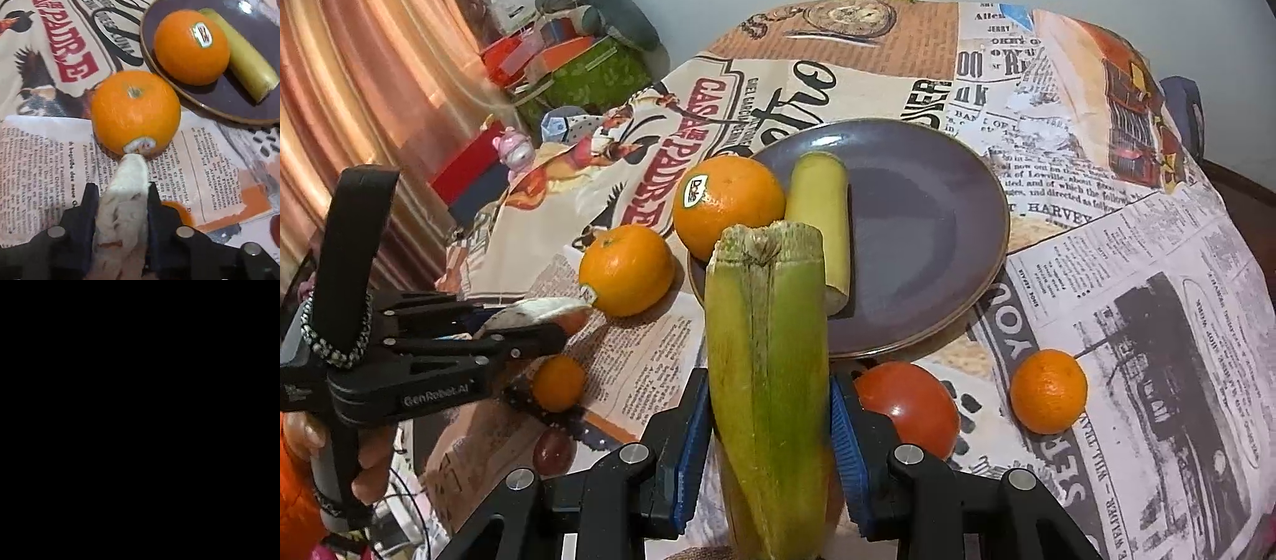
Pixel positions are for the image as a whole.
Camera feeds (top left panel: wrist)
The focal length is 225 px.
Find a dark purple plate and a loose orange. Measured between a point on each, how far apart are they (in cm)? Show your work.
Dark purple plate: at (275, 61), depth ≈ 20.9 cm
Loose orange: at (136, 113), depth ≈ 13.6 cm
Gap in the image plane ≈ 18.4 cm
Depth gap = 20.9 − 13.6 = 7.3 cm
Straight-line distance = √(gap in the image plane² + depth gap²) = √(18.4² + 7.3²) = 19.8 cm
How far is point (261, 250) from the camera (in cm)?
6.1
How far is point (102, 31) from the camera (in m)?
0.22
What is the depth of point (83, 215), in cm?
8.8
